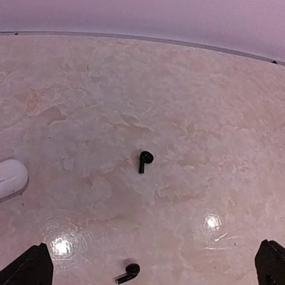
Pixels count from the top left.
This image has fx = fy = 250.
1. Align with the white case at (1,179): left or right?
With the gripper as reference, the white case at (1,179) sits to the left.
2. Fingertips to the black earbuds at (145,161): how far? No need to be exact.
Distance from the claw tips to the black earbuds at (145,161) is estimated at 24 cm.
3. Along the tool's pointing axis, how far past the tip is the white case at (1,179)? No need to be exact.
To be level with the white case at (1,179), the gripper must still advance 14 cm.
